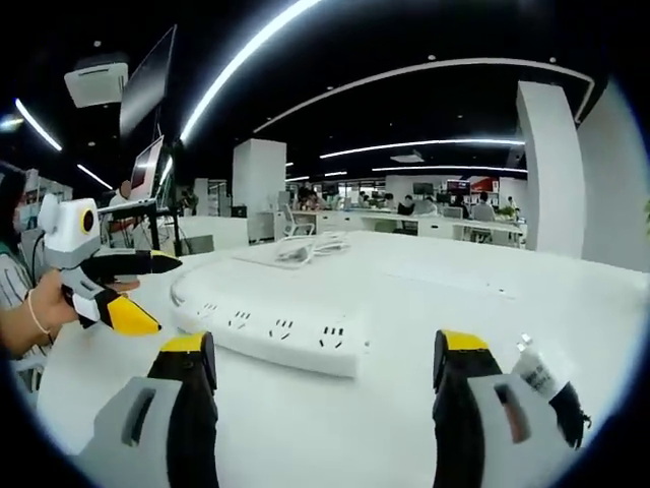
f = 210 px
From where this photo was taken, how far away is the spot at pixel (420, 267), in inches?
roughly 17 inches
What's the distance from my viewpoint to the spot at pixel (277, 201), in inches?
roughly 162 inches
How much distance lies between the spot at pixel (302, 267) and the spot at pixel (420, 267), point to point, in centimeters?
roughly 27 centimeters
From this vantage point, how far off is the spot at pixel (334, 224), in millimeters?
roughly 3022 millimeters
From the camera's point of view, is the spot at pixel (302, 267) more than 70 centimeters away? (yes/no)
no
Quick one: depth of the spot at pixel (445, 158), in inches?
roughly 169 inches
